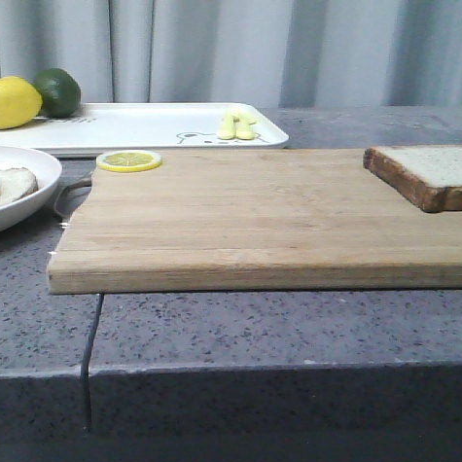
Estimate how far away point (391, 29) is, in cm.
77.4
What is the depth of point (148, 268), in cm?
25.5
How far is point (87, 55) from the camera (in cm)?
75.2
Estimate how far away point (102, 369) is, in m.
0.21
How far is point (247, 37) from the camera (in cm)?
79.3
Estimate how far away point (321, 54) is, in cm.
85.0
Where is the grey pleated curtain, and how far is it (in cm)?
(407, 53), 86.9 cm
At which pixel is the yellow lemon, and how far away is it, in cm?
(3, 102), 58.6 cm
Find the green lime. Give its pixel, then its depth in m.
(61, 93), 0.651 m
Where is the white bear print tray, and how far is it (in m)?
(220, 130), 0.567 m
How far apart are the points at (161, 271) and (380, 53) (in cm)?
69.8
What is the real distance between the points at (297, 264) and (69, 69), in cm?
64.3
